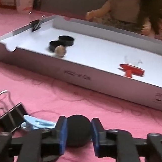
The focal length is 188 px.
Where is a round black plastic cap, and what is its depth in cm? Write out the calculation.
Location: (79, 129)
Opposite edges: (79, 147), (79, 114)
Apparent span = 147 - 114 = 33 px
Physical span ~ 2.9 cm
Distance from the camera = focal length * physical span / apparent span = 188 * 2.9 / 33 = 16.5 cm
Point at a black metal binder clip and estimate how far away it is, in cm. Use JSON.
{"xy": [12, 115], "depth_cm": 17.8}
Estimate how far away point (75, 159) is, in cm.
16.0
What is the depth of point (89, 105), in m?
0.23
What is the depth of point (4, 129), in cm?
17.3
